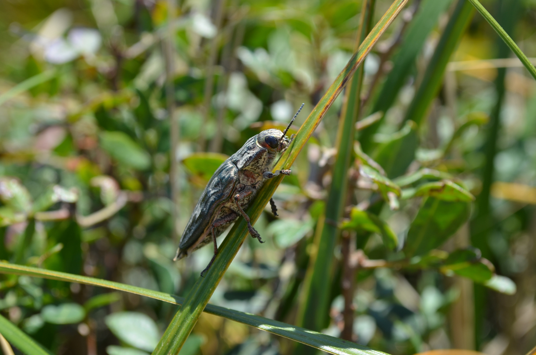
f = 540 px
distance from camera to the oval leaf at (434, 224) (mm)? Return JSON. -> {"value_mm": 116}
Estimate the camera's range to the green leaf at (445, 191). I need it in mm. Return JSON. -> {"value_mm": 106}
